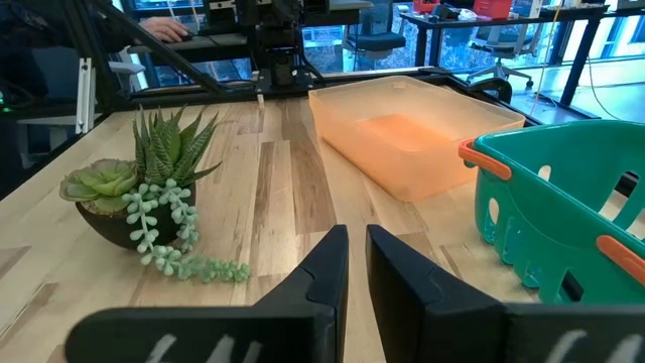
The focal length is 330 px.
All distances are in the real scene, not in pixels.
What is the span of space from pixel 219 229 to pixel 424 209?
8.61 inches

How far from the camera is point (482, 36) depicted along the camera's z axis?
3415 millimetres

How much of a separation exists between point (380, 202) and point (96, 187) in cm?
27.2

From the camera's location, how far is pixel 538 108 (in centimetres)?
290.4

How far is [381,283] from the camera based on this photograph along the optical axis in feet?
0.28

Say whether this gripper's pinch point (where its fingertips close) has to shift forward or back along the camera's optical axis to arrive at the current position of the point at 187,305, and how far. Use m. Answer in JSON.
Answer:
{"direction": "forward", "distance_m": 0.149}

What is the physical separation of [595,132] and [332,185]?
10.53 inches

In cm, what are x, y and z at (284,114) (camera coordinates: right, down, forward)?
(-8.3, -12.5, 61.3)

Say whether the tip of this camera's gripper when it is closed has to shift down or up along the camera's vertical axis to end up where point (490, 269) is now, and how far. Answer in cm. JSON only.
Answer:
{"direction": "down", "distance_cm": 5.8}

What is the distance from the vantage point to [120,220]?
0.27m

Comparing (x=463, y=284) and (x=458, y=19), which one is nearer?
(x=463, y=284)

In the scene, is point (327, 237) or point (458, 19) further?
point (458, 19)

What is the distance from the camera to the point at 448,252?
298 mm

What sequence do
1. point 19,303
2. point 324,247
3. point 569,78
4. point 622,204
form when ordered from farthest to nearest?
1. point 569,78
2. point 622,204
3. point 19,303
4. point 324,247

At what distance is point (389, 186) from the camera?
0.37 meters

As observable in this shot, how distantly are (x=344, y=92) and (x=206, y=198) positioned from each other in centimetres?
29.9

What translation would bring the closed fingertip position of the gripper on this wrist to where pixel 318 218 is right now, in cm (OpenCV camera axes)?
(-2.1, 2.1, 23.8)

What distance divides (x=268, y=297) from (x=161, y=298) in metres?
0.25

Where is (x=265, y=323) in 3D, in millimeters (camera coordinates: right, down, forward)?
(-7, 15, 34)

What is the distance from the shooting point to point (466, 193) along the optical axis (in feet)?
1.23

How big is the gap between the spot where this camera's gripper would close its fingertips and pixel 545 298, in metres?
0.20

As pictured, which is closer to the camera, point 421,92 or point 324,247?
point 324,247

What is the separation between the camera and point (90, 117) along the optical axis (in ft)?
1.96

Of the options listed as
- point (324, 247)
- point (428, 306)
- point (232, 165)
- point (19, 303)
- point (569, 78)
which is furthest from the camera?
point (569, 78)

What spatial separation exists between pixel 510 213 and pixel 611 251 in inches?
3.18

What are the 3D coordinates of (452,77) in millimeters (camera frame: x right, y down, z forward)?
(281, -237, 741)

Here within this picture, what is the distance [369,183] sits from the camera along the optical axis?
400 millimetres
